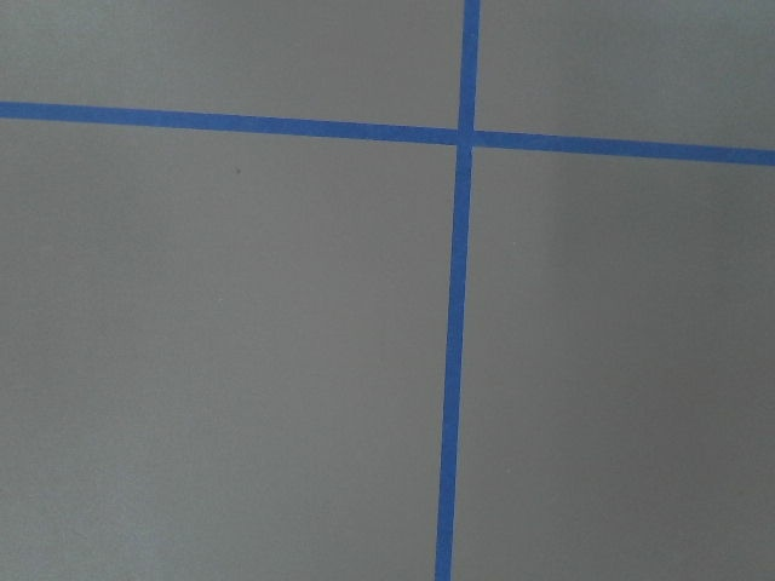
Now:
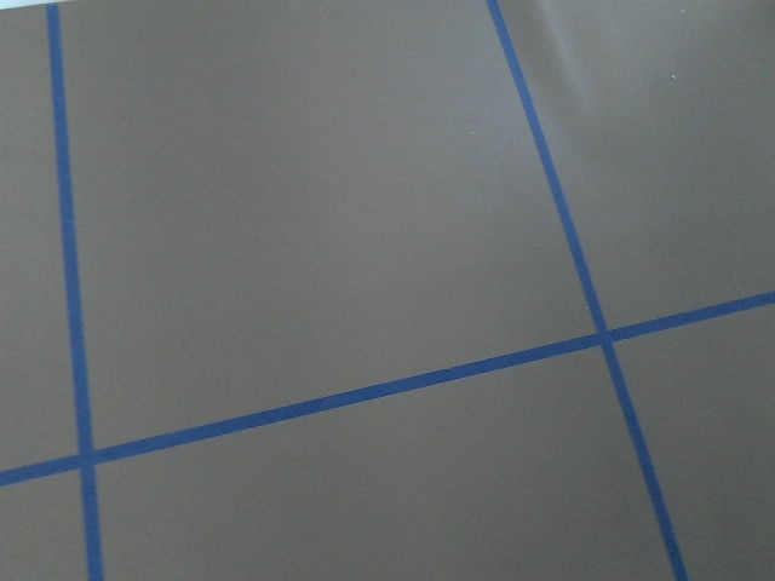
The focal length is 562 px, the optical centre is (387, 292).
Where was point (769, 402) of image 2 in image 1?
out of view
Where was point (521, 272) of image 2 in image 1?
out of view
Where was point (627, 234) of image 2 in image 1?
out of view
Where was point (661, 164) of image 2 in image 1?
out of view
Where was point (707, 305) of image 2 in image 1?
out of view
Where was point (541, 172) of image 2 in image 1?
out of view
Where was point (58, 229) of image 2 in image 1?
out of view
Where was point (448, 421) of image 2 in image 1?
out of view
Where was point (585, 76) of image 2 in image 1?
out of view
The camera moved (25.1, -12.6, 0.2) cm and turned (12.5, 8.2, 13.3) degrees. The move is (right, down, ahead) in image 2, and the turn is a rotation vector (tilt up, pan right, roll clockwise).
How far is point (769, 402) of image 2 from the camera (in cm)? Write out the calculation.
Match in image 1: out of view, so can't triangulate
Depth by eye ≈ 45.8 cm
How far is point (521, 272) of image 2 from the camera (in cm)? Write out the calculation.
Match in image 1: out of view, so can't triangulate
Depth by eye ≈ 45.0 cm
